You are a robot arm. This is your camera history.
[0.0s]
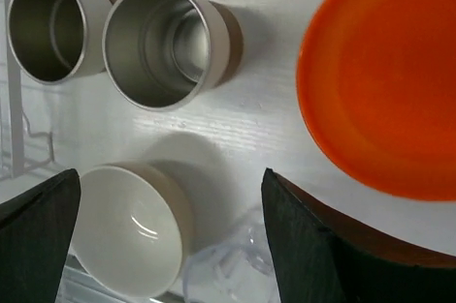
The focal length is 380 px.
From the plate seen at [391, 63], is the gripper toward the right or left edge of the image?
left
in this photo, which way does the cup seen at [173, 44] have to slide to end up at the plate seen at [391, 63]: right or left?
right
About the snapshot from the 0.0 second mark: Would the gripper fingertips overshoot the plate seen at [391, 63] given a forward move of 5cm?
No
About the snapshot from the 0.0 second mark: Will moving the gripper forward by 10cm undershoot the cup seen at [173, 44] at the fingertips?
Yes
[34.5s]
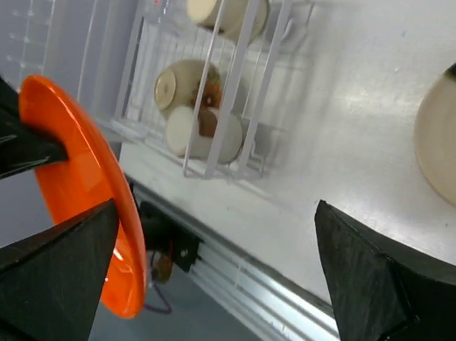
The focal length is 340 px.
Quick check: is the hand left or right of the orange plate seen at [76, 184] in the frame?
right
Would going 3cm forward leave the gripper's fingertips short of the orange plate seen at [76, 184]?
Yes
